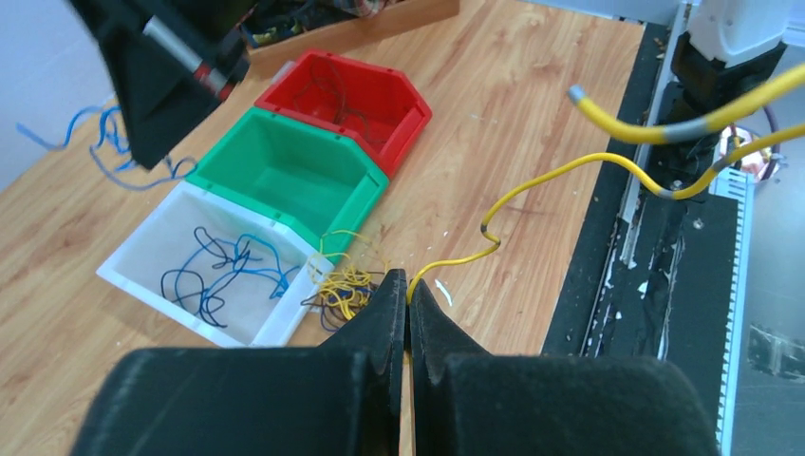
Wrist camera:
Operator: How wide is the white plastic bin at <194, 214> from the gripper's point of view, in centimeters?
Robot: Somewhere near 11.9 centimeters.
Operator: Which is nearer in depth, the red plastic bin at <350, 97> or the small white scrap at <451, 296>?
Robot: The small white scrap is closer.
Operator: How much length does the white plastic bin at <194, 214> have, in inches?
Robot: around 7.3 inches
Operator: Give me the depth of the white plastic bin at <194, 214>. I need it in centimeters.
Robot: 44.2 centimeters, roughly.
